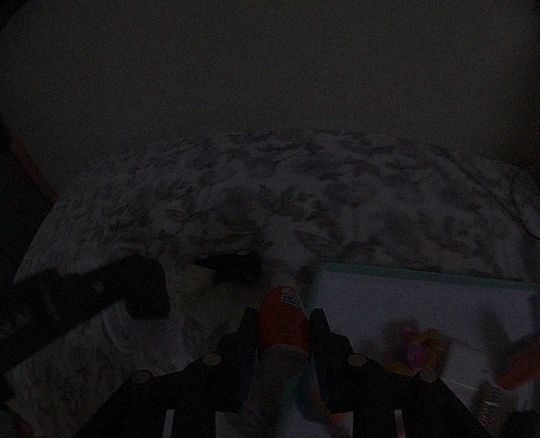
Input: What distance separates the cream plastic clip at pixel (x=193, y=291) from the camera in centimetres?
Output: 21 centimeters
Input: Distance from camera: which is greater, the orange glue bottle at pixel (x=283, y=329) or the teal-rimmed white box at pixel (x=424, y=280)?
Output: The teal-rimmed white box
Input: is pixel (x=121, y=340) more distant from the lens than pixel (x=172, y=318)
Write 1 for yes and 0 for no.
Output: 0
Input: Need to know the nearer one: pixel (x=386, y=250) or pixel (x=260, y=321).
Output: Pixel (x=260, y=321)
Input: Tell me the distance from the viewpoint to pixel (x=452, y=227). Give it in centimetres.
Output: 23 centimeters
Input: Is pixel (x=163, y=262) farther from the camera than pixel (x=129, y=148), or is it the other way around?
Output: Pixel (x=129, y=148)
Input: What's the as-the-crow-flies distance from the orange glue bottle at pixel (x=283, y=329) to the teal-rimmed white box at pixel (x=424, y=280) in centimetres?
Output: 17 centimeters
